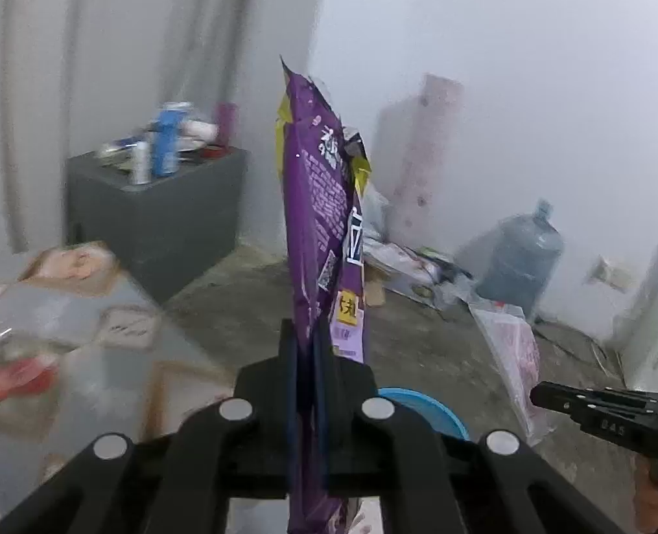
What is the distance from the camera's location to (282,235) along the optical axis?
4.863 ft

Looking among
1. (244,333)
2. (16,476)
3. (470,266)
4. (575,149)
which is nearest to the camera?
(16,476)

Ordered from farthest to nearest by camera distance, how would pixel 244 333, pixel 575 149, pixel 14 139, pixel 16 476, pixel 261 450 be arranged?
pixel 575 149 > pixel 244 333 > pixel 14 139 > pixel 16 476 > pixel 261 450

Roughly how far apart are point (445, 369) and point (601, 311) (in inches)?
33.09

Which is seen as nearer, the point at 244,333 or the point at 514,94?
the point at 244,333

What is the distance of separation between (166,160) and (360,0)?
911 millimetres

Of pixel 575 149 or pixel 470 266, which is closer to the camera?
pixel 575 149

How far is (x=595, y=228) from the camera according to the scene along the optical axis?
4.301 feet

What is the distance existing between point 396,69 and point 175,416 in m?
1.611

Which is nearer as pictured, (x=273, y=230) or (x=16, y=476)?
(x=16, y=476)

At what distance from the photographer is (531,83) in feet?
4.134

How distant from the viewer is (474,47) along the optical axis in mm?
1320

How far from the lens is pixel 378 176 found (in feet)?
5.695

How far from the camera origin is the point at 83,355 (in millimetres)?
332

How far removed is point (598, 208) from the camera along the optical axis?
1284 mm

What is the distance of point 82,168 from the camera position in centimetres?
90.7

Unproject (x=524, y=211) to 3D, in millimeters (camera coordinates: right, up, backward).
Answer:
(784, 208, -1447)

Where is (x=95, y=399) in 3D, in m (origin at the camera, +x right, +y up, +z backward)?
(-0.203, -0.122, -0.295)

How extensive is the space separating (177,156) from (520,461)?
42.54 inches

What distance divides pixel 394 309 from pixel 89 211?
1.024m

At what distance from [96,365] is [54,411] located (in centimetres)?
7.0

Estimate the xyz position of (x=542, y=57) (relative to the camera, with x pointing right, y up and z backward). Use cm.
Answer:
(83.5, 76.8, -120.2)

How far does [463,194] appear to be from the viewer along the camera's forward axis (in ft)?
5.109
